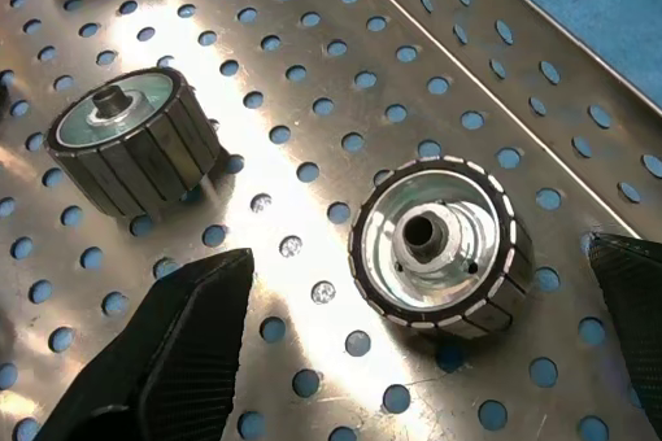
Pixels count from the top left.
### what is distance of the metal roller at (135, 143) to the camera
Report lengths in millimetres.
114 millimetres

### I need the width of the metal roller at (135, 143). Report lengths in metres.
0.033 metres

